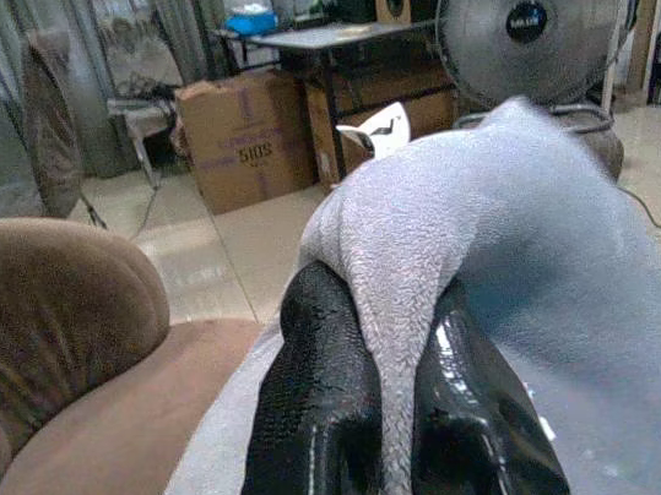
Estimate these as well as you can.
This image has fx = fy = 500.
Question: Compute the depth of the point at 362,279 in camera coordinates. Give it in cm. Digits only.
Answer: 7.1

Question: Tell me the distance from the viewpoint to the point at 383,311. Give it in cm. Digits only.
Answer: 6.8

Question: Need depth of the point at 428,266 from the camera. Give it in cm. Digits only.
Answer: 7.1

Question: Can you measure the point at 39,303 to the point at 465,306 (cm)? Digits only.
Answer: 79.9

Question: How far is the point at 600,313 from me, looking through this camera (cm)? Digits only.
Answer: 10.6

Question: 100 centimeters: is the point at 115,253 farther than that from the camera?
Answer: no

